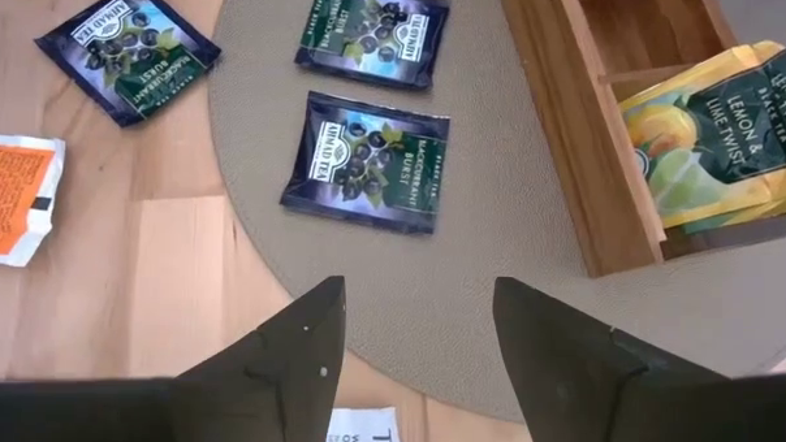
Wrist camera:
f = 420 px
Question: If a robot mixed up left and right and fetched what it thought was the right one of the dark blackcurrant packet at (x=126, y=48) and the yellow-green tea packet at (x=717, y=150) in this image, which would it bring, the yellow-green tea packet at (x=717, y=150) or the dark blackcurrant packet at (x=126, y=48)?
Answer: the dark blackcurrant packet

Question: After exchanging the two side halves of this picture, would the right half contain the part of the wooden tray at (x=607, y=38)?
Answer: no

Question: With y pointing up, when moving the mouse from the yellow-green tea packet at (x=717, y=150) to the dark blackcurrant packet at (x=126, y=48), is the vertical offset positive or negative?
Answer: positive

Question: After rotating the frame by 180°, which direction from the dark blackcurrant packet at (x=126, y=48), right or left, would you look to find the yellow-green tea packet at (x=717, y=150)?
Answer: left

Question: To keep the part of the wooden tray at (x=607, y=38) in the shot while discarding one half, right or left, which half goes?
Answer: left

